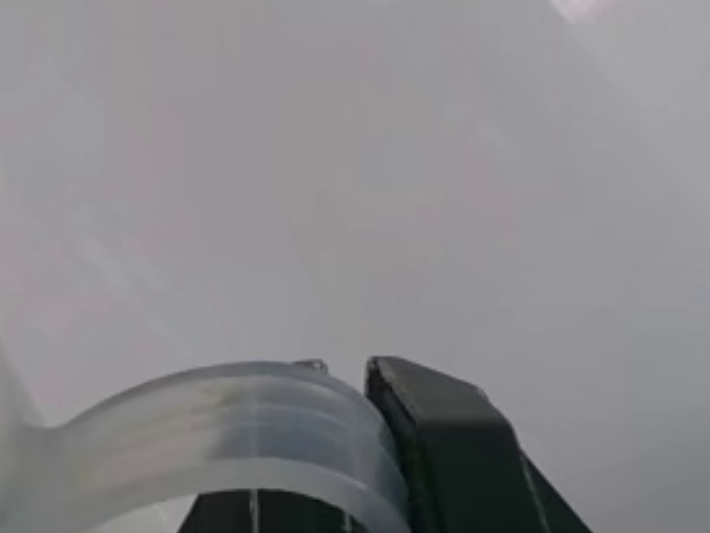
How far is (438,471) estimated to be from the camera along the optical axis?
7.6cm

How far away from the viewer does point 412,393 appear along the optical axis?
0.085 meters

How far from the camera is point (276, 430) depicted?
3.02 inches

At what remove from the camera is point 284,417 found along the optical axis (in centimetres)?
7.8

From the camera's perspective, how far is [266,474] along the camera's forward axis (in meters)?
0.073

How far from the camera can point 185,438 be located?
77 mm
